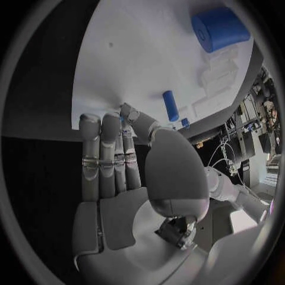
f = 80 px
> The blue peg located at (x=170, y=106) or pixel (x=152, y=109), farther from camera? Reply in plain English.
Of the two, the blue peg located at (x=170, y=106) and pixel (x=152, y=109), the farther is pixel (x=152, y=109).
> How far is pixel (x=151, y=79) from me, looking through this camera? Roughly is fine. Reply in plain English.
From the viewpoint of this photo, pixel (x=151, y=79) is 10cm away.
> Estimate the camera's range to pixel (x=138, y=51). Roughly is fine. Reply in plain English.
The distance between the lens and pixel (x=138, y=51) is 6cm.
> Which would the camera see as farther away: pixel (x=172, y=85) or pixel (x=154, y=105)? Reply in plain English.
Between pixel (x=154, y=105) and pixel (x=172, y=85), the one that lies farther from the camera is pixel (x=154, y=105).
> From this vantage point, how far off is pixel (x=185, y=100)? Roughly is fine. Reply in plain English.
In camera coordinates, pixel (x=185, y=100) has a depth of 15cm.
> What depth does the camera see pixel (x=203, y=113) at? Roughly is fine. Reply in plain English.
The distance from the camera to pixel (x=203, y=113) is 22cm.
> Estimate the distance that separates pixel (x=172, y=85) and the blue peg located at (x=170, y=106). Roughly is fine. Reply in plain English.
A string stretched from pixel (x=172, y=85) to the blue peg located at (x=170, y=106) would measure 3cm.
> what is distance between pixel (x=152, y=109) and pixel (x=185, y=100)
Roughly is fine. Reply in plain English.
The estimated distance from pixel (x=185, y=100) to pixel (x=152, y=109) is 8cm.
